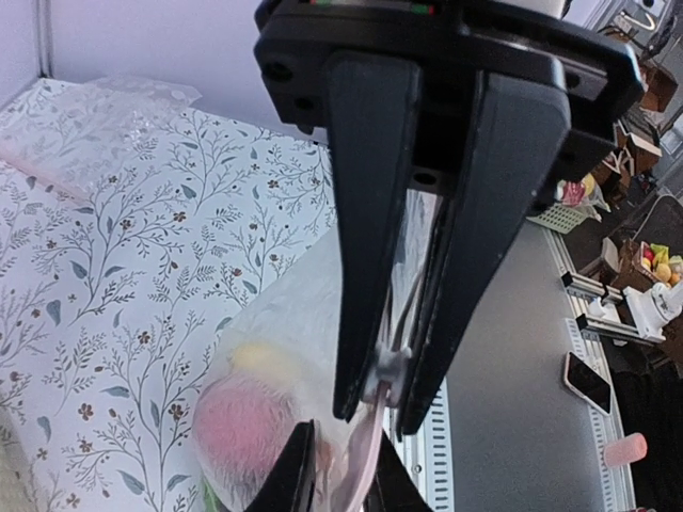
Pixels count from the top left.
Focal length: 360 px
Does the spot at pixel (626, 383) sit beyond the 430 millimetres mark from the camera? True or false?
True
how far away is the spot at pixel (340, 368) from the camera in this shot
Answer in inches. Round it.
Approximately 3 inches
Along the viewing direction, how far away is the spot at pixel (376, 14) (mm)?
Approximately 69 millimetres
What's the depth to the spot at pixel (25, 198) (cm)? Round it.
Approximately 38 centimetres
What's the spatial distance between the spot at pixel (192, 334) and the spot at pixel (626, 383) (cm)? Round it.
Approximately 95 centimetres
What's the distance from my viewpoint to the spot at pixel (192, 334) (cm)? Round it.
Approximately 37 centimetres
